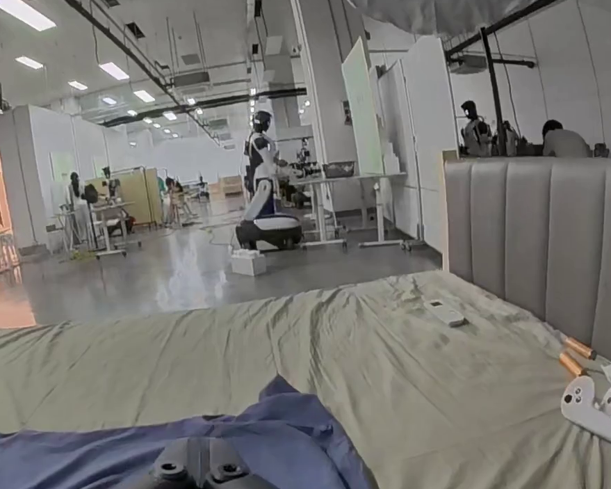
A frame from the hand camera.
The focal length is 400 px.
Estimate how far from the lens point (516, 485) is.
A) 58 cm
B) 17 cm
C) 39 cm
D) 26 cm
C
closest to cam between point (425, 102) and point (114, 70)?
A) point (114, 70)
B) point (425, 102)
B
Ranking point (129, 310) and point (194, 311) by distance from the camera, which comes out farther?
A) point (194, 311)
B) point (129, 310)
B
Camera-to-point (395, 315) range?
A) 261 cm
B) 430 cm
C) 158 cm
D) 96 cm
D
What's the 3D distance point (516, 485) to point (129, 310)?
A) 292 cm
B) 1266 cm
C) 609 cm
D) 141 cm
A
